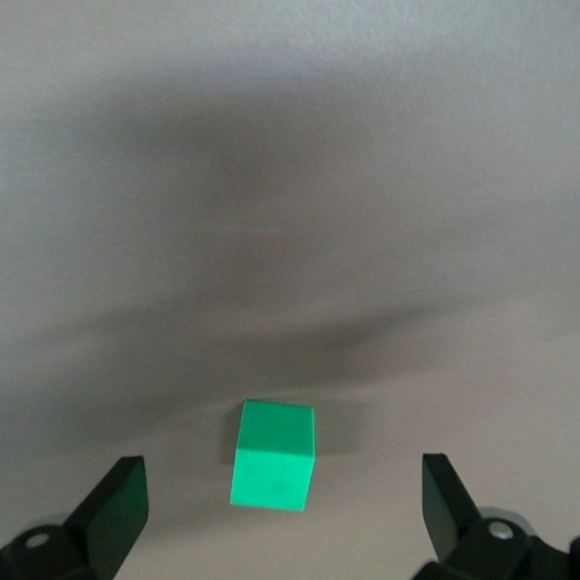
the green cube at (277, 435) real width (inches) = 1.4
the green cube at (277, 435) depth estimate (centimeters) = 22.4
